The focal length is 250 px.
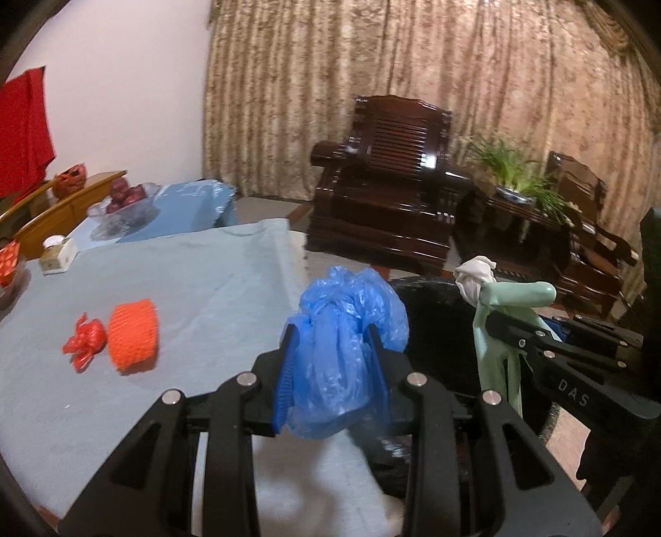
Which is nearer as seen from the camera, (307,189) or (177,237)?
(177,237)

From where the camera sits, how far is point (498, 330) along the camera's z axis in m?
0.142

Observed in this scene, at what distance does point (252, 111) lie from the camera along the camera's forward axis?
6.244 ft

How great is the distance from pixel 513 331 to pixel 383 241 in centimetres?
124.3

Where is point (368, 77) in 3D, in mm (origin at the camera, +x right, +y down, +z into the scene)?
(279, -1484, 1525)

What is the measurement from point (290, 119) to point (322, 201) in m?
1.139

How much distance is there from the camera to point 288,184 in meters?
2.235

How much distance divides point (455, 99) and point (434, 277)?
185.1cm

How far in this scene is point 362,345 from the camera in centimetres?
10.5

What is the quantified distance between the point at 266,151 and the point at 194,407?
2394 mm

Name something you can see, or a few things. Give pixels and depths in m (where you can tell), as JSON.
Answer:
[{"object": "table", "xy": [186, 289], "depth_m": 0.382}, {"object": "red patterned packet", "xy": [8, 260]}, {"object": "plant", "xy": [517, 186], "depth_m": 1.220}, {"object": "crumpled blue plastic bag", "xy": [343, 355], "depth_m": 0.100}, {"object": "dark wooden armchair", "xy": [393, 186], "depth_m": 1.643}, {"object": "orange foam net", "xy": [134, 335]}]

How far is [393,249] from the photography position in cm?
134.9

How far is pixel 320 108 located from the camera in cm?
181.7

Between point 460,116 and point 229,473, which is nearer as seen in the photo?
point 229,473

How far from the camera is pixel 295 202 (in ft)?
7.376

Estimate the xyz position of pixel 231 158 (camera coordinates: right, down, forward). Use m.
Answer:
(-0.986, -1.108, 2.188)

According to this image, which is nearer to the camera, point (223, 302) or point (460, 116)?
point (223, 302)

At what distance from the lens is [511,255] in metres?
1.477
